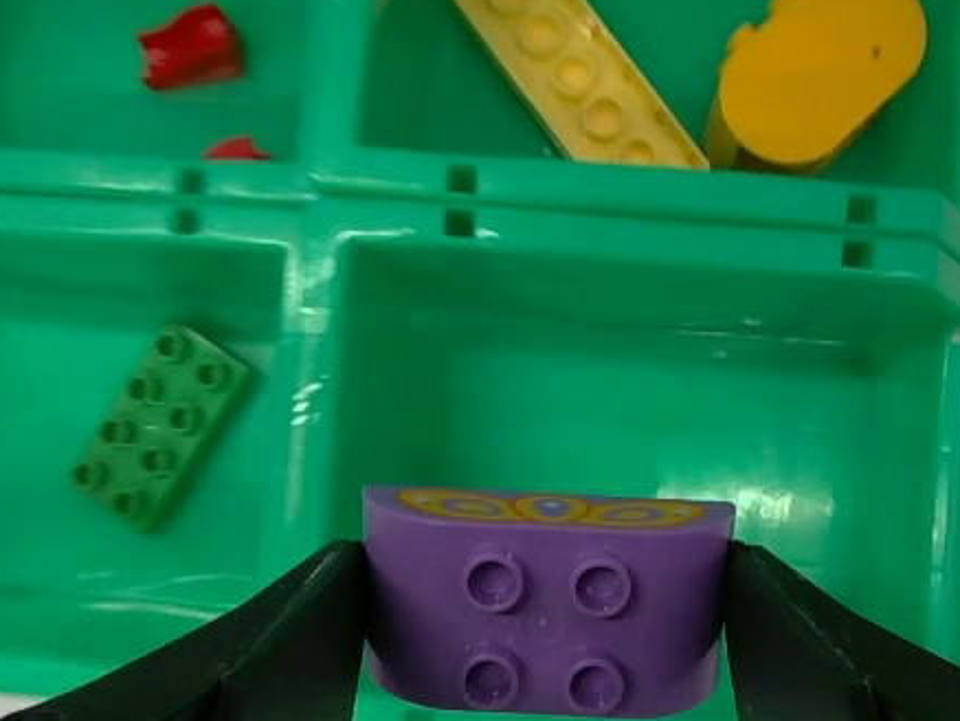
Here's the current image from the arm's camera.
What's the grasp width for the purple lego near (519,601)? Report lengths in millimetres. The purple lego near (519,601): about 33 mm.
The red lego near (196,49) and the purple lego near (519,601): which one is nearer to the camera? The purple lego is closest.
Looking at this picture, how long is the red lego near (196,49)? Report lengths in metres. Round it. Approximately 0.03 m.
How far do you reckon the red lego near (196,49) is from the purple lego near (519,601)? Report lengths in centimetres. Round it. Roughly 23 cm in a straight line.
